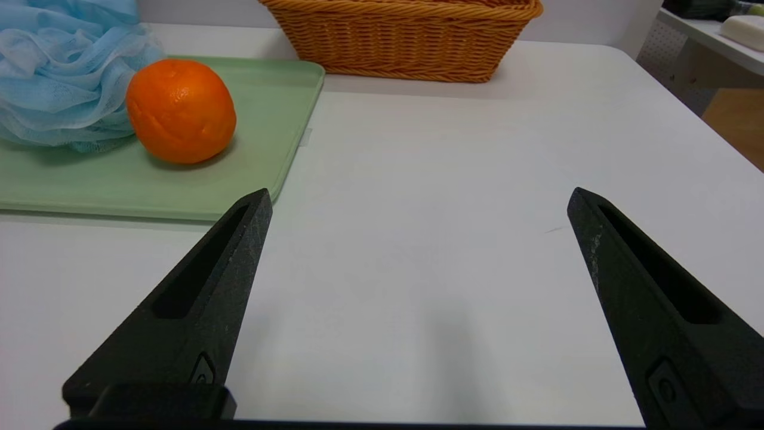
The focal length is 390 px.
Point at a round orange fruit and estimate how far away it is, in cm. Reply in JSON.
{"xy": [181, 110], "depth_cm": 26.6}
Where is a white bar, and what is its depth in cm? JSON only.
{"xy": [743, 30], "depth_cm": 58.1}
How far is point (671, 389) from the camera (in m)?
0.071
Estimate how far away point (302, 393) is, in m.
0.184
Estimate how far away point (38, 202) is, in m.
0.268
